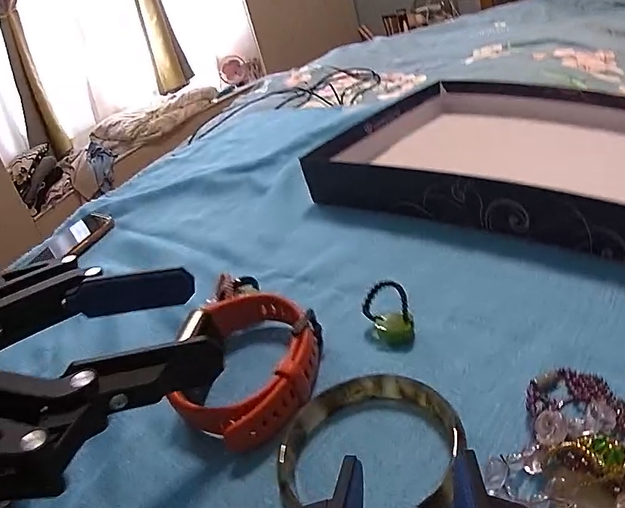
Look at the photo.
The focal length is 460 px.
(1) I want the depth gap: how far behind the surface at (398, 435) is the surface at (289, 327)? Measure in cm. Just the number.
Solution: 6.5
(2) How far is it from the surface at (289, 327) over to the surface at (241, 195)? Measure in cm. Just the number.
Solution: 18.3
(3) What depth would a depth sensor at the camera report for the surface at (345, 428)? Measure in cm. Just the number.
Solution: 15.2
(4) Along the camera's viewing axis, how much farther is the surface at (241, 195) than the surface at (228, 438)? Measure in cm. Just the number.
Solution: 21.3
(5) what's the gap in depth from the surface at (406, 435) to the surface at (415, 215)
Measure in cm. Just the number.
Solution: 11.4
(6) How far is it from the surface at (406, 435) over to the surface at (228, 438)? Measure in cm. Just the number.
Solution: 6.3
